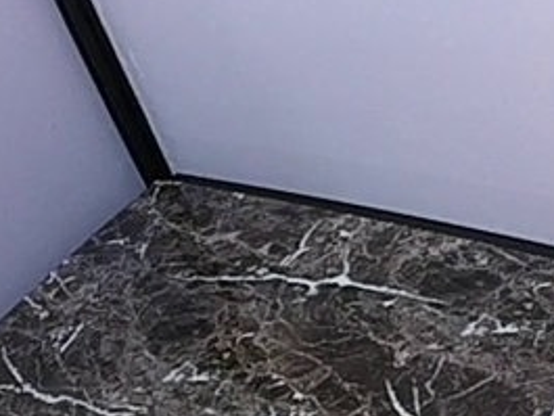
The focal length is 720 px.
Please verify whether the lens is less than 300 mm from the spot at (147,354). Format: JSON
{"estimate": false}

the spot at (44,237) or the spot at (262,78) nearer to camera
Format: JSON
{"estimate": "spot at (262,78)"}

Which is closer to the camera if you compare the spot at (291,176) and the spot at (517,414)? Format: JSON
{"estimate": "spot at (517,414)"}

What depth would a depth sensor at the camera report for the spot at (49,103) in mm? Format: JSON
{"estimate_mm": 829}

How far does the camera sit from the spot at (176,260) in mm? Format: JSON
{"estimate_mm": 735}

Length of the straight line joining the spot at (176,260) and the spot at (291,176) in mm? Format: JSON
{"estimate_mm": 156}

